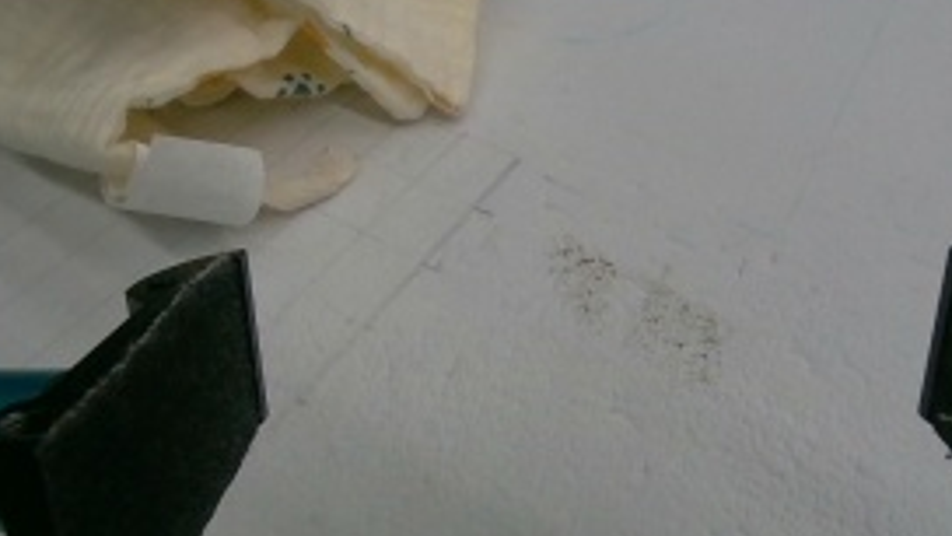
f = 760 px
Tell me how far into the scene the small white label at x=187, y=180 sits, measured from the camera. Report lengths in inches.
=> 7.2in
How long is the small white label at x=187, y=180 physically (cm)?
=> 3.0cm
